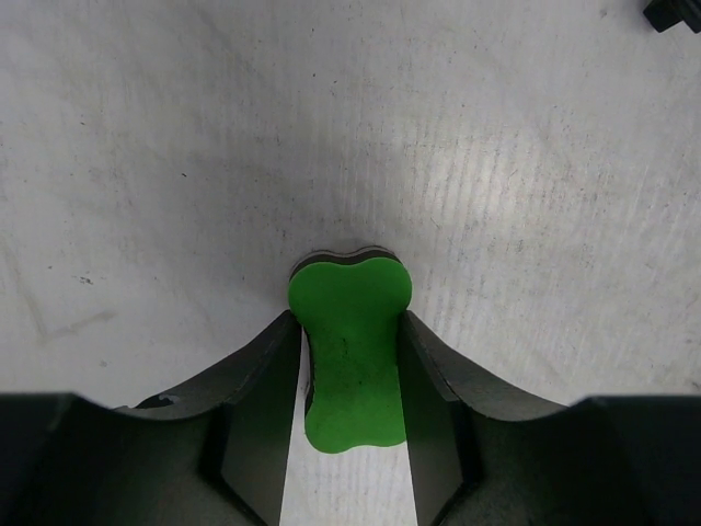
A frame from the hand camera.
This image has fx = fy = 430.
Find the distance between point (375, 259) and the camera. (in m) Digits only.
0.133
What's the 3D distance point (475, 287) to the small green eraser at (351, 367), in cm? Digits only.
5.3
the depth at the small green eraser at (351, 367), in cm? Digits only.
14.1
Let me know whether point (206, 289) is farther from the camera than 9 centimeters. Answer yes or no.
Yes.
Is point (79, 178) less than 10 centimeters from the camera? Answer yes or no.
No.
